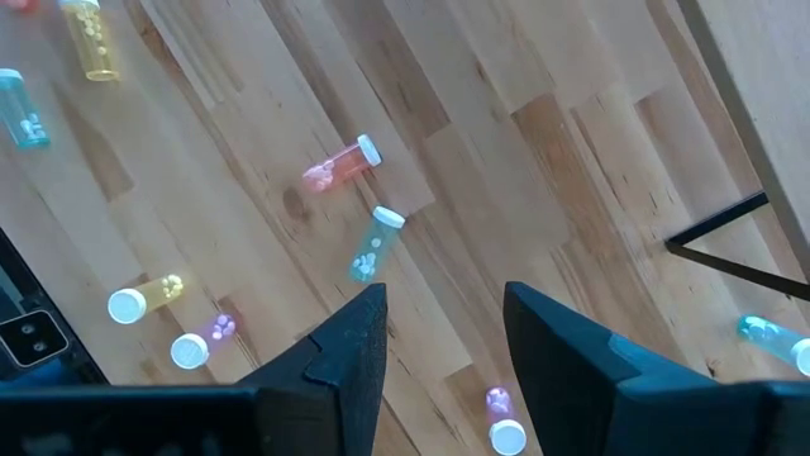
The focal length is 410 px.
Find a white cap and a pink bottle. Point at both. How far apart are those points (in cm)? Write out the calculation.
White cap: at (128, 299), depth ≈ 31.3 cm
Pink bottle: at (358, 157), depth ≈ 34.8 cm
Offset across the image ≈ 20.8 cm
Depth offset = 34.8 − 31.3 = 3.5 cm
Straight-line distance = √(offset across the image² + depth offset²) = √(20.8² + 3.5²) = 21.1 cm
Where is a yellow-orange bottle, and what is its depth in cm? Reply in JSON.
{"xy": [96, 58], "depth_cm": 34.6}
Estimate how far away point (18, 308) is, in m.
0.366
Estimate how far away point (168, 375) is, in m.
0.384
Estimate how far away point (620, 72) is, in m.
0.333
